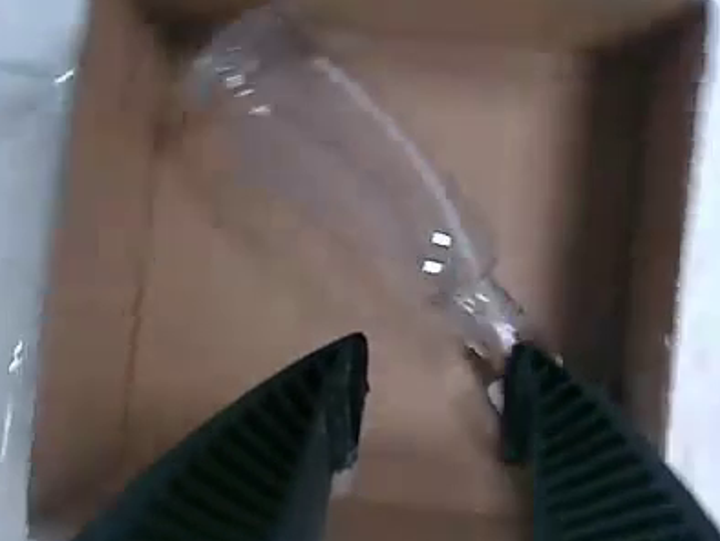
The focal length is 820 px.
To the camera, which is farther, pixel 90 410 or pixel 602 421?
pixel 90 410

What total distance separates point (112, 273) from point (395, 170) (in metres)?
0.089

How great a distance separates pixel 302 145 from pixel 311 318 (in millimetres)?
54

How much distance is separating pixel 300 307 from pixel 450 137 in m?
0.070

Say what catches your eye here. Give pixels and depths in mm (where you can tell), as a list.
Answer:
- clear bottle (329, 172)
- cardboard box (636, 203): 239 mm

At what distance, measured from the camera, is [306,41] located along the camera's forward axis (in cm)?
25.8

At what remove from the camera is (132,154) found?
0.831ft

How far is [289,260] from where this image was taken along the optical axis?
26.0cm

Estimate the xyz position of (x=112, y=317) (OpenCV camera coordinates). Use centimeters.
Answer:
(-7.3, 1.4, 25.3)

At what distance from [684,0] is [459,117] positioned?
2.95 inches

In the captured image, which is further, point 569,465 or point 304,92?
point 304,92

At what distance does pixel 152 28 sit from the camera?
259mm

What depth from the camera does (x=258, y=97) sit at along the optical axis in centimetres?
26.1

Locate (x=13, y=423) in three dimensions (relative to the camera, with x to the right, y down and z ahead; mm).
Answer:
(-109, 48, 274)

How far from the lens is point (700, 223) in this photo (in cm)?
23.6

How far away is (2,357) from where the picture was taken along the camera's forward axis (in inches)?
10.85

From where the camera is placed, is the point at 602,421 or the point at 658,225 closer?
the point at 602,421

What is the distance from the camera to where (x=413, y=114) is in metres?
0.253
